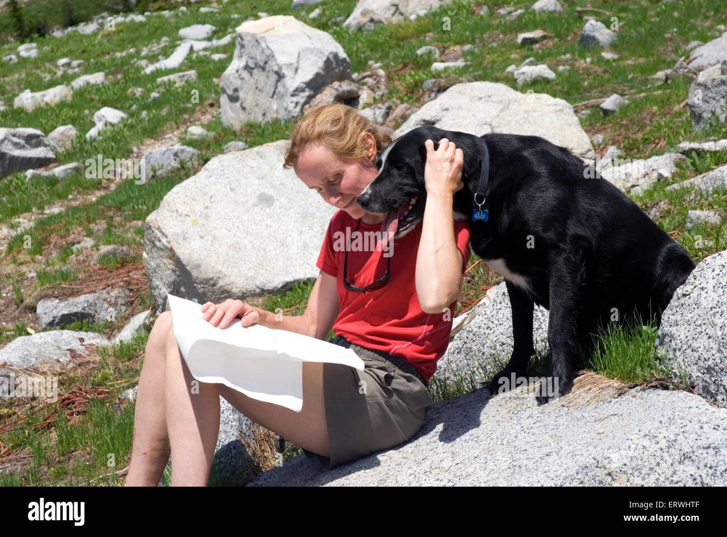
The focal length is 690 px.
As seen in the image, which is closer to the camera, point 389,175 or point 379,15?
point 389,175

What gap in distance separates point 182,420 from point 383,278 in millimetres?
1050

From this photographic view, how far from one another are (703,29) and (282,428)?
35.4ft

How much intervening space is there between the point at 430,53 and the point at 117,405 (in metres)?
9.10

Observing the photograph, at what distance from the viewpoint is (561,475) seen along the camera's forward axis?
2.43 meters

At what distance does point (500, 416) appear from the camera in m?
3.09

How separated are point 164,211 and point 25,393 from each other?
2023 mm

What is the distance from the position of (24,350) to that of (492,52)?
8.99 m

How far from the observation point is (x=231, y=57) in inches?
621

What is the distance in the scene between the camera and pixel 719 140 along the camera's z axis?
6305mm

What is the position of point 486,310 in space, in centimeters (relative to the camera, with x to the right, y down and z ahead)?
(81, 28, 455)

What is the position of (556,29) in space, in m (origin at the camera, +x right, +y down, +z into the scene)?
(3.42, -4.24, 12.24)

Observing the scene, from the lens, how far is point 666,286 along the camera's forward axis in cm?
332

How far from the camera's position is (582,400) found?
3004mm

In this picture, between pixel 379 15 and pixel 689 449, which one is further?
pixel 379 15

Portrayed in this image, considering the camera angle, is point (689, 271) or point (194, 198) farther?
point (194, 198)

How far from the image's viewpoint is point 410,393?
3.05 metres

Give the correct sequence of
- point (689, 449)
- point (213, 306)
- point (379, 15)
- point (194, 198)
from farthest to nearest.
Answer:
1. point (379, 15)
2. point (194, 198)
3. point (213, 306)
4. point (689, 449)

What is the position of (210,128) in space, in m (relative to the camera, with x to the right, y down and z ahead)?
(-2.52, -2.30, 11.37)

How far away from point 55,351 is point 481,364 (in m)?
4.15

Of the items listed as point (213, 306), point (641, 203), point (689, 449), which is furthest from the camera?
point (641, 203)

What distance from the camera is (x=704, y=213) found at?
4.78 metres

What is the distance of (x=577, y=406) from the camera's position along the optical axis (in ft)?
9.66
